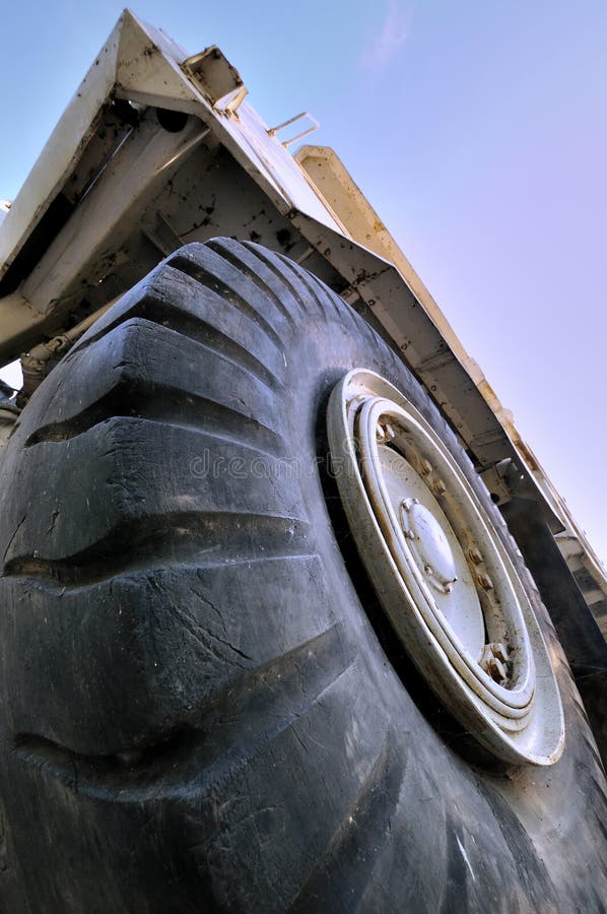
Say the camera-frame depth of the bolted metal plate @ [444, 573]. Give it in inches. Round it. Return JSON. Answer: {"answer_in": 45}
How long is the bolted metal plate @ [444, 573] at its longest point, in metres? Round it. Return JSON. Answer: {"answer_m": 0.88}
